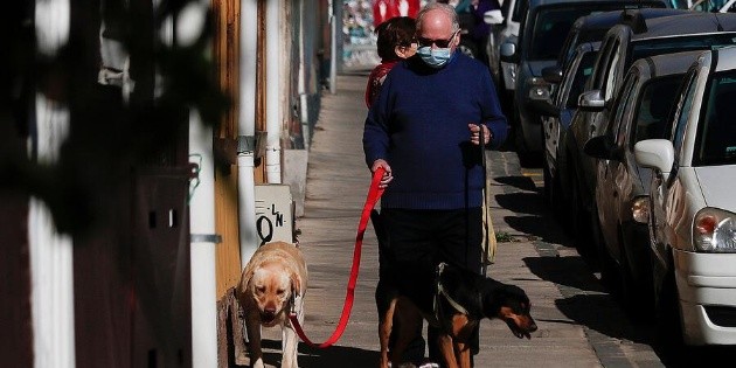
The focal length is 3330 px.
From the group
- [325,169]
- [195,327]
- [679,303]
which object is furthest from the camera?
[325,169]

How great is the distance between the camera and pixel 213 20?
3301mm

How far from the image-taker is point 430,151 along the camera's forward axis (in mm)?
14383

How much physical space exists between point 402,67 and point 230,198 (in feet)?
36.2

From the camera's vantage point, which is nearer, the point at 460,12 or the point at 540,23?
the point at 540,23

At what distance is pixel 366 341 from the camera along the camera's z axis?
18484 millimetres

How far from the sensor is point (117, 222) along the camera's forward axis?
3.61 meters

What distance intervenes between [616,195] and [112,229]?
58.3ft

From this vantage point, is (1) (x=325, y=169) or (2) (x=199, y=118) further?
(1) (x=325, y=169)

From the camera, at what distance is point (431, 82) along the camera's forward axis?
14.4 metres

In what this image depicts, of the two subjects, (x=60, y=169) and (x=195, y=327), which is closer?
(x=60, y=169)

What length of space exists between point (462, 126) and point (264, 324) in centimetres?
165

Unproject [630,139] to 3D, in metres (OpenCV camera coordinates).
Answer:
(1.69, -0.29, 21.50)

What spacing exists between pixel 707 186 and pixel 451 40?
114 inches

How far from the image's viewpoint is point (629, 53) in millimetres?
26156

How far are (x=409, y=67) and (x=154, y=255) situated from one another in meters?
9.32

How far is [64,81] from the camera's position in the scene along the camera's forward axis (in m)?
3.12

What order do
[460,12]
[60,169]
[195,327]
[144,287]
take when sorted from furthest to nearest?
[460,12] → [195,327] → [144,287] → [60,169]

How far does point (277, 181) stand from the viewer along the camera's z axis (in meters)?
22.0

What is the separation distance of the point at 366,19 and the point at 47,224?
74436 millimetres

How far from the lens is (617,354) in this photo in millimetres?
17844

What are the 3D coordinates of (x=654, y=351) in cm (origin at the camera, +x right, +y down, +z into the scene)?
(157, 91, 1823)

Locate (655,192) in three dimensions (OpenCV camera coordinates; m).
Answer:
(1.59, 0.05, 18.37)
